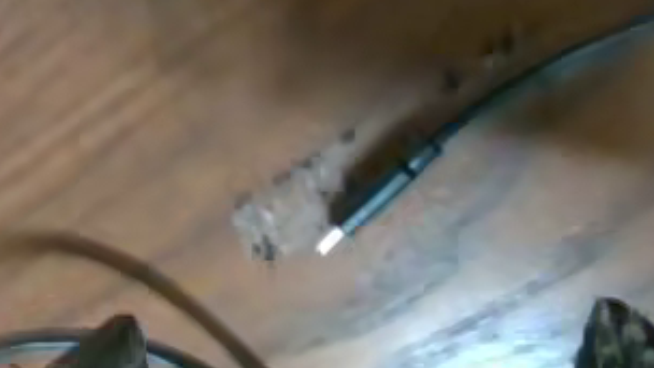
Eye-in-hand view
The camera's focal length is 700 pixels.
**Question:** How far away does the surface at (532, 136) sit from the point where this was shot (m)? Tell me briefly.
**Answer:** Looks like 0.137 meters.

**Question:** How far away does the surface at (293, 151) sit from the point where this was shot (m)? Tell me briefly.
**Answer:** Looks like 0.151 meters.

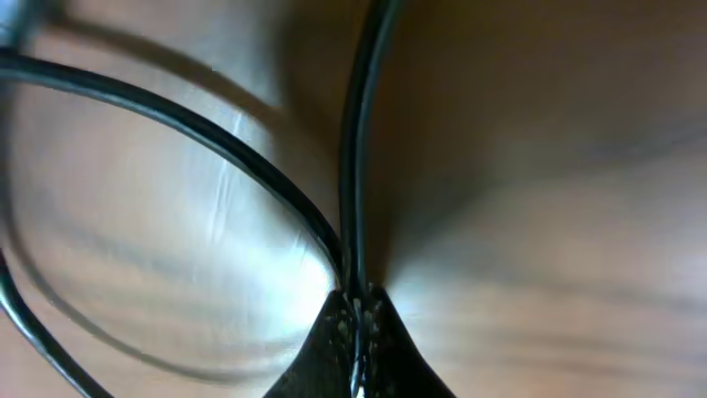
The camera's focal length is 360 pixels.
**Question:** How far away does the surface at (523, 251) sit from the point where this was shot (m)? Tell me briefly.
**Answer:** Looks like 0.087 meters.

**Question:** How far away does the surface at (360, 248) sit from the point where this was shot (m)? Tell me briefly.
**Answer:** Looks like 0.085 meters.

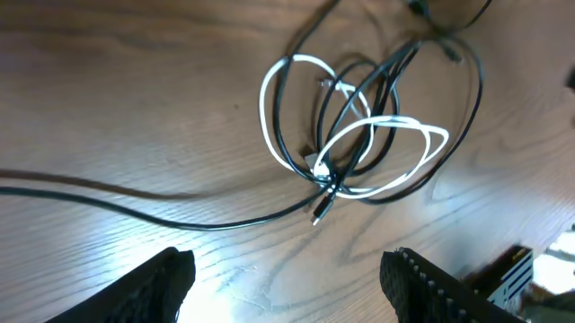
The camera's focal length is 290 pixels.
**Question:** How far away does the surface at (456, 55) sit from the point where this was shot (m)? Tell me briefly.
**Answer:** Looks like 0.362 meters.

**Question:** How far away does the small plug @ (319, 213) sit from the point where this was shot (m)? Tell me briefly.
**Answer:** Looks like 0.274 meters.

